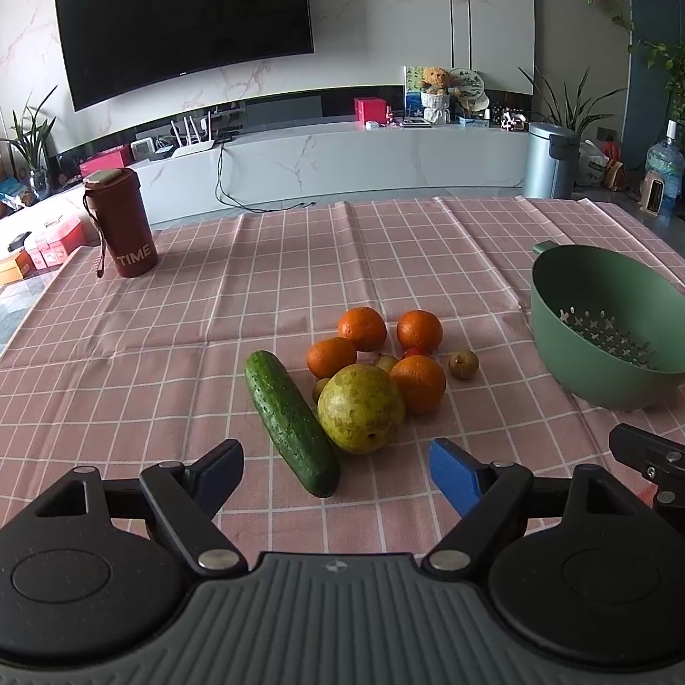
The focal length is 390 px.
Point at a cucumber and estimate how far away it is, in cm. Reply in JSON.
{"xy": [296, 433], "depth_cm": 27.9}
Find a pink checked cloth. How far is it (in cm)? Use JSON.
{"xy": [118, 377], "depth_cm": 38.6}
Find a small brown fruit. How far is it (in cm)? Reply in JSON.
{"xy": [463, 364], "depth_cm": 33.6}
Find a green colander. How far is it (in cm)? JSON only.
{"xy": [616, 334], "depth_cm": 37.1}
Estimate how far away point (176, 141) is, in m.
1.672
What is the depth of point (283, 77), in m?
1.566
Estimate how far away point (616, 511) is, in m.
0.072
